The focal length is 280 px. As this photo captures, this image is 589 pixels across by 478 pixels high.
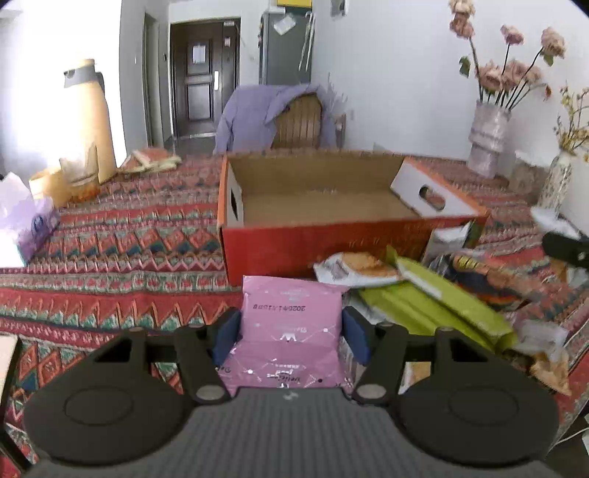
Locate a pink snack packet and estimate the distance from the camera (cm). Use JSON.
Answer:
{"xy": [291, 316], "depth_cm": 13.4}

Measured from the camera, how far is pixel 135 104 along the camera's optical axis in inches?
94.94

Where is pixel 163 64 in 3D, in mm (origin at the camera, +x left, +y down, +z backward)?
(1997, -2820, -3254)

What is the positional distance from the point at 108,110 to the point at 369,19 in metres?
1.755

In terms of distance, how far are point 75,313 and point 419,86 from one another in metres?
1.515

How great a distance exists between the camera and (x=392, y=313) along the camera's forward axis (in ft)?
0.714

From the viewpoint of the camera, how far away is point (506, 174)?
0.712 meters

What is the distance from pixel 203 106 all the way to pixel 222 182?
462.9cm

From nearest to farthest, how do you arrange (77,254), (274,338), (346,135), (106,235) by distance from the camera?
(274,338) < (77,254) < (106,235) < (346,135)

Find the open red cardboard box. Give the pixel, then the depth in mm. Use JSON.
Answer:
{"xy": [294, 242], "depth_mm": 251}

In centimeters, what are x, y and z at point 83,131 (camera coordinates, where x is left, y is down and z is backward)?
(45.9, -25.1, -43.7)

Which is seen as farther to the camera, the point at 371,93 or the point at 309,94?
the point at 371,93

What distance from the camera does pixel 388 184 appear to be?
497mm

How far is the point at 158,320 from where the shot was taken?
227mm

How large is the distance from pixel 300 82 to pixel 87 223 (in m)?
3.017

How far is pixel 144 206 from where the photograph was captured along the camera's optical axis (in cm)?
41.8

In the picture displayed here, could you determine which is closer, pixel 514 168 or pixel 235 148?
pixel 514 168

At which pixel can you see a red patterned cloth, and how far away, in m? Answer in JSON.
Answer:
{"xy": [111, 250], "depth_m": 0.311}

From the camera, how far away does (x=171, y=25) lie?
3.121 metres

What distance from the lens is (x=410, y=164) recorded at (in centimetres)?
45.5
